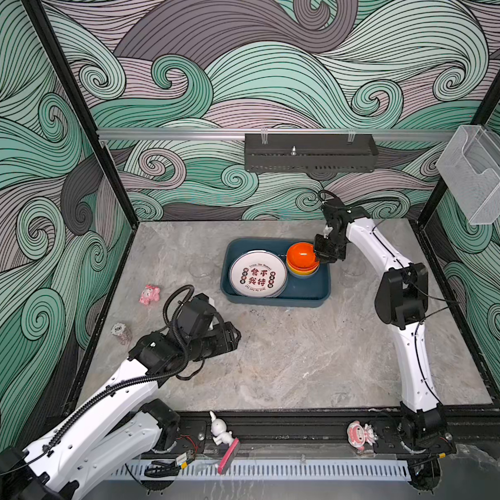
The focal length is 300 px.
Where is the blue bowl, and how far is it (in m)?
(294, 274), 1.027 m
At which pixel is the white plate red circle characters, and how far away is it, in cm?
(259, 273), 104.4 cm
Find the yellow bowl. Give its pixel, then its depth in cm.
(298, 273), 102.4 cm
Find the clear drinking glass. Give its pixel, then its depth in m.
(202, 272), 1.046 m
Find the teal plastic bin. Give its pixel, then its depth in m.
(254, 270), 1.055 m
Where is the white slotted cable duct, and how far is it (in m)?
(206, 469), 0.709 m
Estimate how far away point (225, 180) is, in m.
1.152
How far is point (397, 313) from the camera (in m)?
0.635
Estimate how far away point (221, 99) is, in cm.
91.8
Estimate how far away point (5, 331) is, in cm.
66.6
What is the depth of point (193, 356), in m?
0.616
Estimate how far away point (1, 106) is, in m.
0.655
